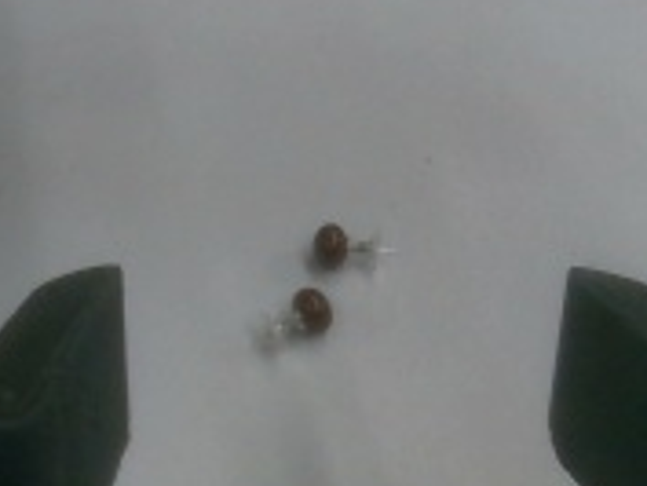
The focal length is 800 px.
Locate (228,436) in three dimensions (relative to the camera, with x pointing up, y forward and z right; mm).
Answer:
(-43, 173, -21)

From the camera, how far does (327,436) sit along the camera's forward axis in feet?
0.573

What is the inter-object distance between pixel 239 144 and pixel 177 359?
7.6cm

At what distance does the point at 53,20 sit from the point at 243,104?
80 millimetres

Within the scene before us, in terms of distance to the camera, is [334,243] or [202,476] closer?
[202,476]

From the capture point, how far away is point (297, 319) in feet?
0.637

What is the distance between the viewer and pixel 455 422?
0.179 metres

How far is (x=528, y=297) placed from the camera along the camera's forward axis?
20.4 cm

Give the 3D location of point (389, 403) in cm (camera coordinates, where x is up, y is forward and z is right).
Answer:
(-3.7, 18.1, 1.5)

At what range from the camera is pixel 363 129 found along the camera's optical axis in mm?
243

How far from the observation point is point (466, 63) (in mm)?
267

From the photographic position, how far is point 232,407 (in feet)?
0.582

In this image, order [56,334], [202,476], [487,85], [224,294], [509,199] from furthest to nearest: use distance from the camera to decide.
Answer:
[487,85]
[509,199]
[224,294]
[202,476]
[56,334]

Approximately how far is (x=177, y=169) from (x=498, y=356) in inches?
4.04

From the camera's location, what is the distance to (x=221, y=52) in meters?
0.264

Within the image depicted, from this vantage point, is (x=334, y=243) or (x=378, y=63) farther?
(x=378, y=63)

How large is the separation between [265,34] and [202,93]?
0.037 meters

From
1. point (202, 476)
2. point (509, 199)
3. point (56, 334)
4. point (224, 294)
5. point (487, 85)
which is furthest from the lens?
point (487, 85)

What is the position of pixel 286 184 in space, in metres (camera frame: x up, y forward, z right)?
(0.016, 0.225, -0.011)

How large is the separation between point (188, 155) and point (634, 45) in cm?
15.8

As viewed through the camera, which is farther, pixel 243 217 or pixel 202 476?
pixel 243 217

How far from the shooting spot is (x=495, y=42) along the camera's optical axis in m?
0.276

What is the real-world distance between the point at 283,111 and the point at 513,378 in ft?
0.357
